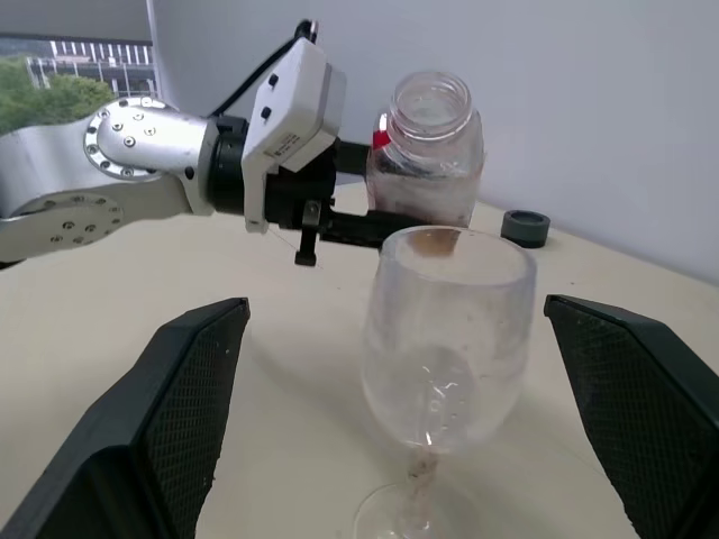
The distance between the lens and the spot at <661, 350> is 70 millimeters.
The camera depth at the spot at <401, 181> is 247 millimeters.
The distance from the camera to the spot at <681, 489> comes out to 62 millimeters.
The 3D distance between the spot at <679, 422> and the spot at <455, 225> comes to 211 millimeters.
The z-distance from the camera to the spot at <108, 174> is 240 millimeters.
